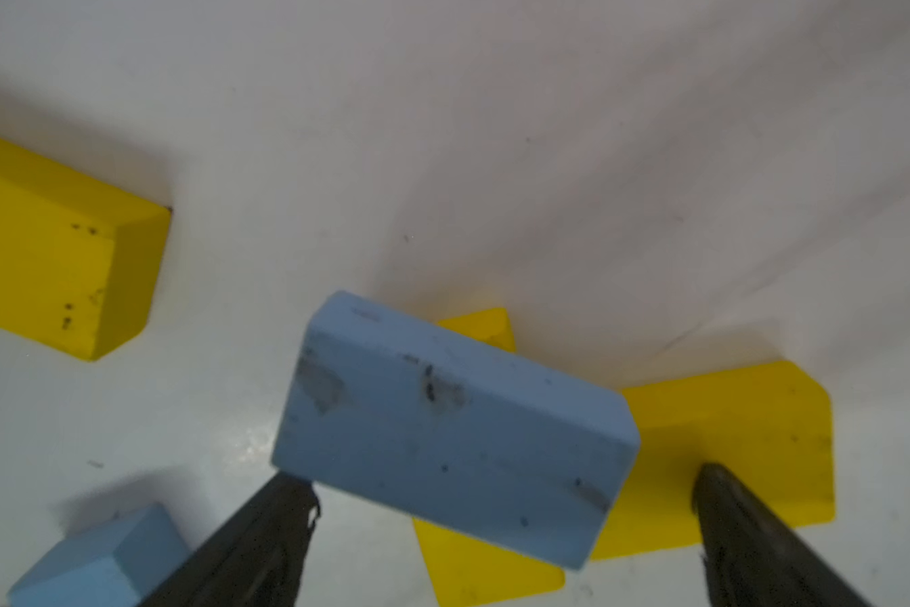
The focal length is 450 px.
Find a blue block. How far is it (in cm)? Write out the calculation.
Pixel: (435, 425)
Endpoints: (295, 375), (621, 487)
Size in pixels = sqrt((621 - 295)**2 + (487 - 375)**2) = 345 px
True size ~ 5.5 cm
Distance = focal length * true size / size in pixels = 450 * 5.5 / 345 = 7.2 cm
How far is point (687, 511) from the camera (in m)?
0.099
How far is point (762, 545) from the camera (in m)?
0.073
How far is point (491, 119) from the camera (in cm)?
9.7
